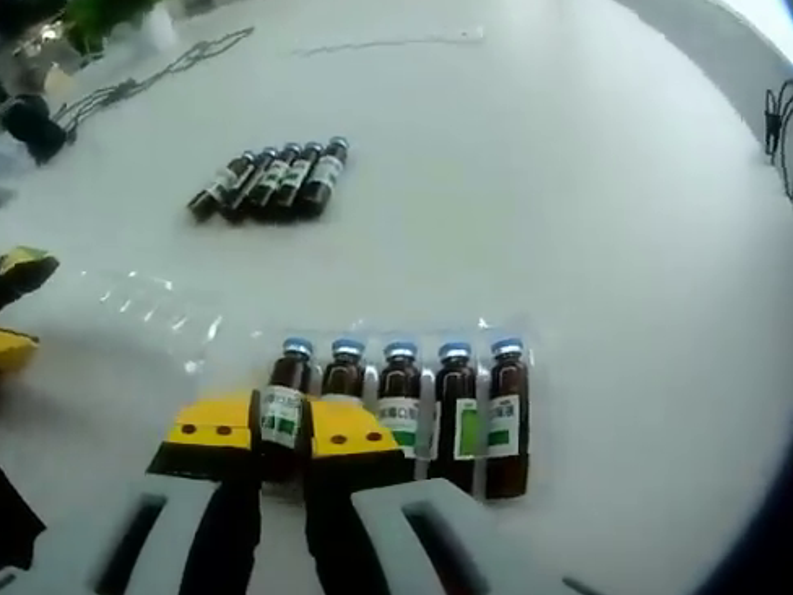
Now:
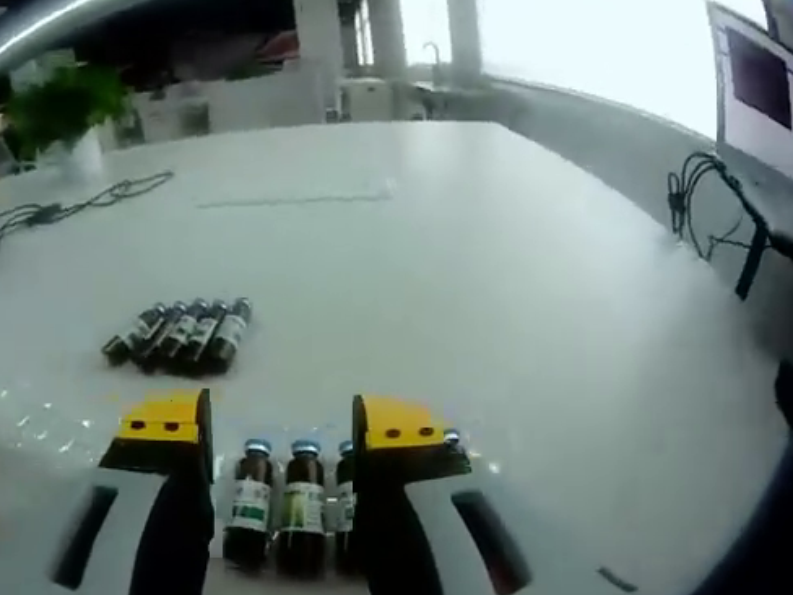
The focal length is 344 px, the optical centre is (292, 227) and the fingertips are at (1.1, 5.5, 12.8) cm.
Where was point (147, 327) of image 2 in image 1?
[235, 177]
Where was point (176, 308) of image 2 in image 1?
[266, 154]
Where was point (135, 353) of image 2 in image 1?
[223, 205]
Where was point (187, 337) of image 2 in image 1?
[279, 182]
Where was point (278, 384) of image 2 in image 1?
[376, 230]
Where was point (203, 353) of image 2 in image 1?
[296, 197]
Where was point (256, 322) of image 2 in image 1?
[352, 163]
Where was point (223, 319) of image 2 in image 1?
[317, 161]
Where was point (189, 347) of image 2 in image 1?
[281, 192]
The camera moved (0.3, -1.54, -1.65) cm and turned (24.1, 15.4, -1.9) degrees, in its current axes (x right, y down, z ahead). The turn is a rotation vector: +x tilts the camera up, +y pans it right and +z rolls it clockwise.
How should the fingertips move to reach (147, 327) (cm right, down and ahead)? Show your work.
In image 1: (235, 177)
Lens distortion: too large to triangulate
Estimated depth ≈ 24.3 cm
Right of the camera ≈ -11.4 cm
Down from the camera ≈ 7.8 cm
Offset = (right, down, depth) - fingertips = (-11.4, 7.8, 24.3) - (1.1, 5.5, 12.8) = (-12.5, 2.3, 11.5) cm
Between the fingers? no
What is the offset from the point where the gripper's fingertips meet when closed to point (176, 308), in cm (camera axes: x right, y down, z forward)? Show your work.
In image 1: (266, 154)
Lens distortion: too large to triangulate
Estimated depth ≈ 26.3 cm
Right of the camera ≈ -9.5 cm
Down from the camera ≈ 6.5 cm
Offset = (right, down, depth) - fingertips = (-9.5, 6.5, 26.3) - (1.1, 5.5, 12.8) = (-10.6, 1.0, 13.5) cm
Between the fingers? no
